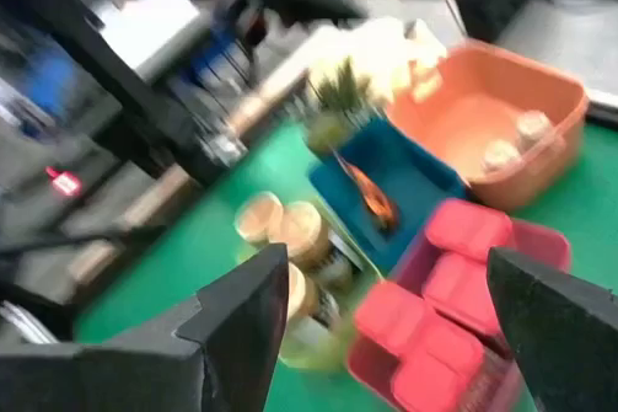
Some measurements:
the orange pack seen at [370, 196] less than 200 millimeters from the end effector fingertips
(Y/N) N
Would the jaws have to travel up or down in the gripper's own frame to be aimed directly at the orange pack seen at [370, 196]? down
